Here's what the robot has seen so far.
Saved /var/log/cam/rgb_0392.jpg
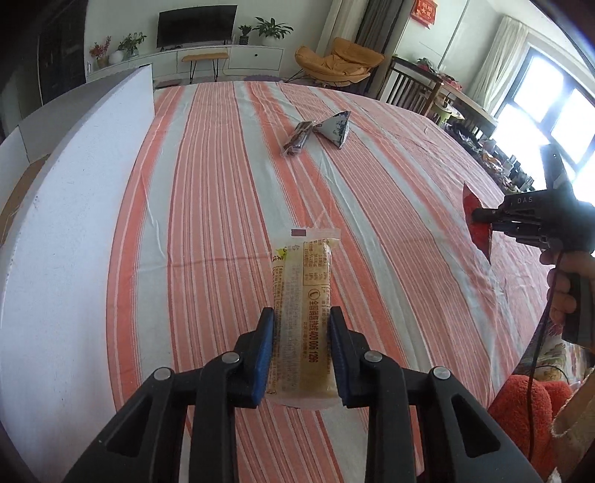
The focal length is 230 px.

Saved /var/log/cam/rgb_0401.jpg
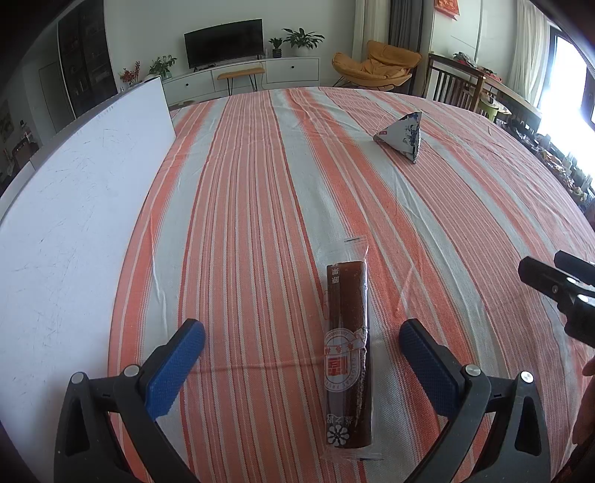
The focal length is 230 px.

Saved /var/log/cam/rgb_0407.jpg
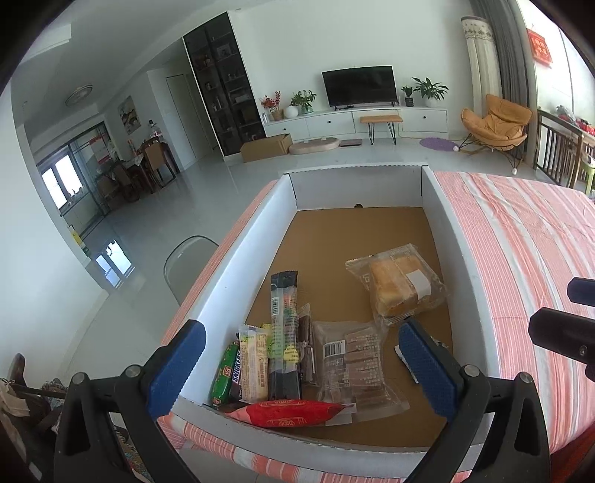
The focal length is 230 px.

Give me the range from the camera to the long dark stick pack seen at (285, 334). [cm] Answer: 28.3
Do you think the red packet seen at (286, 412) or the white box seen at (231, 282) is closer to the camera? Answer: red packet
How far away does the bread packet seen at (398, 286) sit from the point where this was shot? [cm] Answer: 26.2
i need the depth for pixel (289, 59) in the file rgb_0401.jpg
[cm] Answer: 179.1
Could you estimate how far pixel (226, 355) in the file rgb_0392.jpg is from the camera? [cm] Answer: 7.5
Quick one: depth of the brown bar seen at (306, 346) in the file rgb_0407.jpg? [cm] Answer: 27.3
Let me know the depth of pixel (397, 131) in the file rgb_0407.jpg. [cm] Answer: 225.5
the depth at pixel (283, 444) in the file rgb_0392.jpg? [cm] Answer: 10.7
